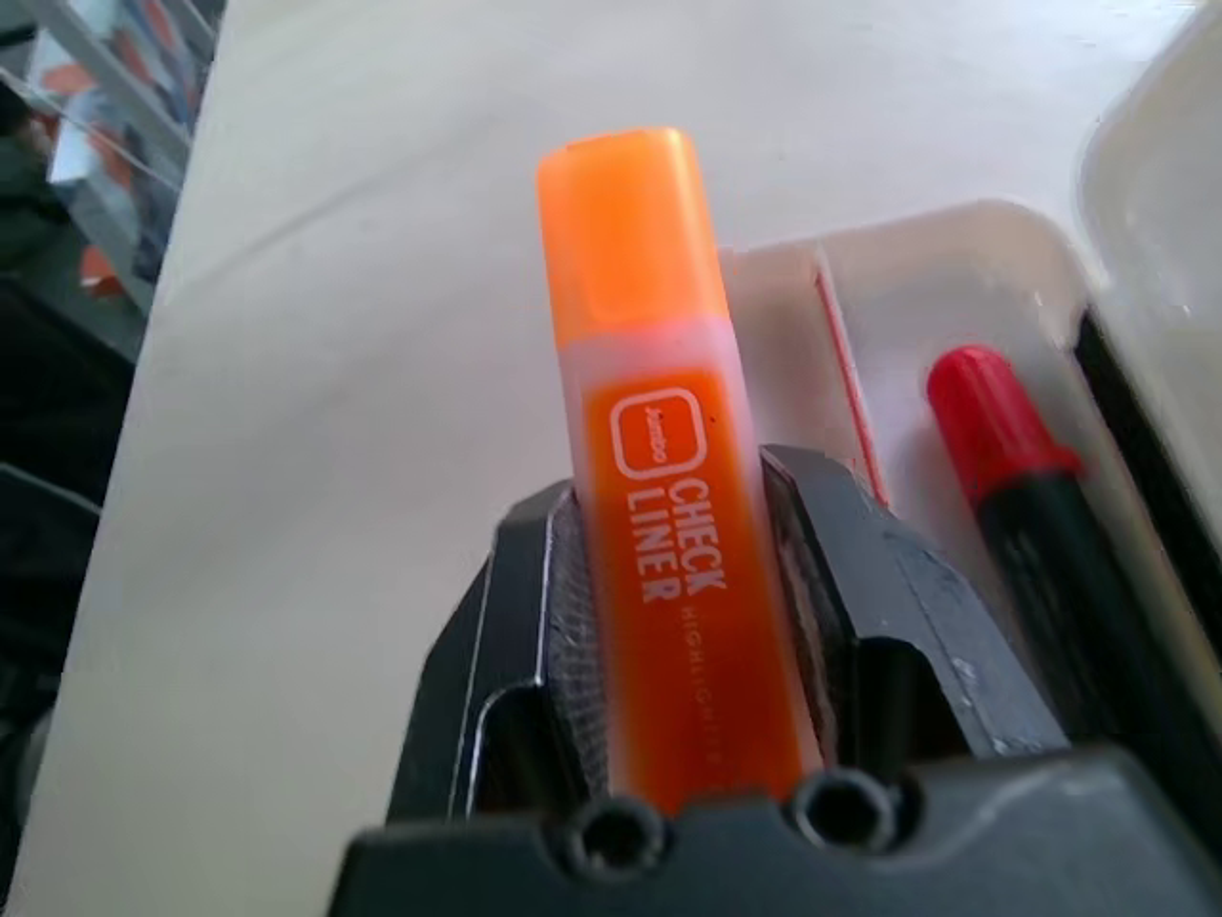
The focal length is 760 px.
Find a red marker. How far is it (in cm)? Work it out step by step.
Location: (1022, 507)
Opposite edges: (954, 350), (1169, 794)
Span in the image = √((1169 − 954)² + (794 − 350)²) = 493 px
Physical span ≈ 7.8 cm
Depth = focal length × physical span ÷ span in the image = 760 × 7.8 ÷ 493 = 12.0 cm
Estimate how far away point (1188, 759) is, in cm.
10.3
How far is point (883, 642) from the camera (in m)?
0.063
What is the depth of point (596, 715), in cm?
8.1
